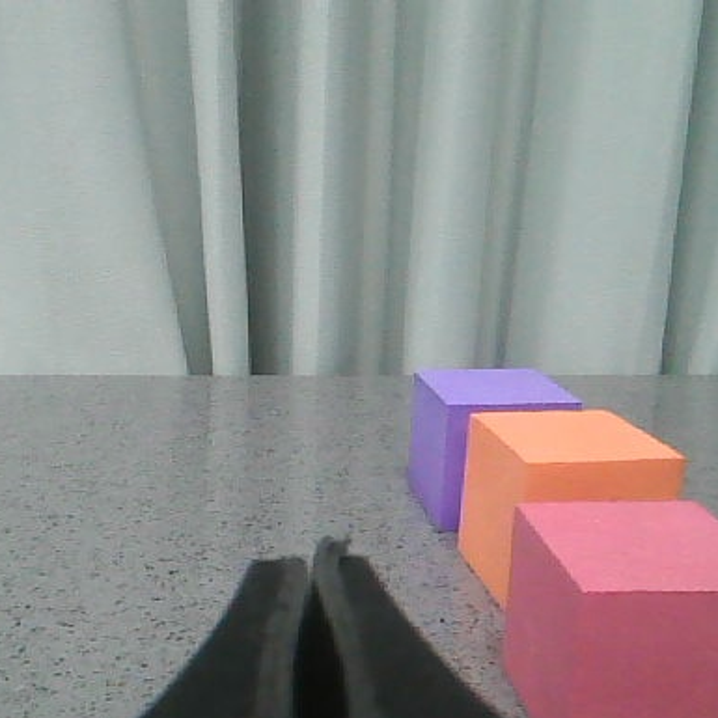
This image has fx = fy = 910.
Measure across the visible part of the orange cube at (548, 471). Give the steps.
Real size ~ 8.0 cm
Endpoints: (459, 527), (628, 422)
Size in the image = sqrt((628 - 459)**2 + (527 - 422)**2) = 199 px
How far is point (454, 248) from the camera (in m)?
0.65
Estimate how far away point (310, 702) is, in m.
0.11
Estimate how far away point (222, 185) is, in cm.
61.3
